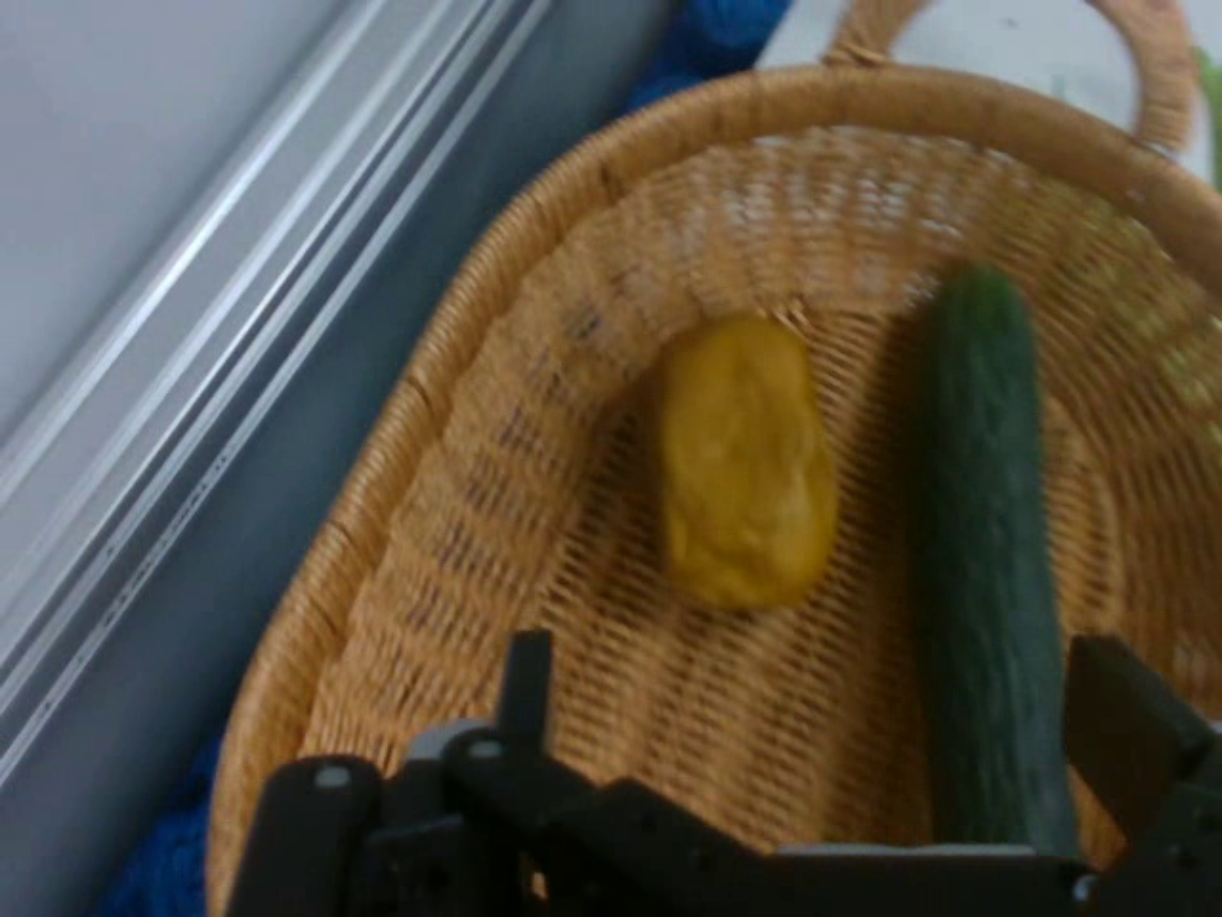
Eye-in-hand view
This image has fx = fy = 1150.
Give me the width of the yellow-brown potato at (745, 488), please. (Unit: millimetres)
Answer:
53 mm
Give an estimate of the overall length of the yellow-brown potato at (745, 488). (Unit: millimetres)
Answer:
89 mm
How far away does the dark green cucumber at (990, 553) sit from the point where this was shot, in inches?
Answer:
13.0 in
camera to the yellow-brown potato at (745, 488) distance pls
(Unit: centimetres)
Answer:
32.9 cm
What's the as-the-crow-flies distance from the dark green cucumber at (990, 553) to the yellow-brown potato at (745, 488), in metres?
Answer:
0.072 m
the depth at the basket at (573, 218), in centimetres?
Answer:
35.9 cm
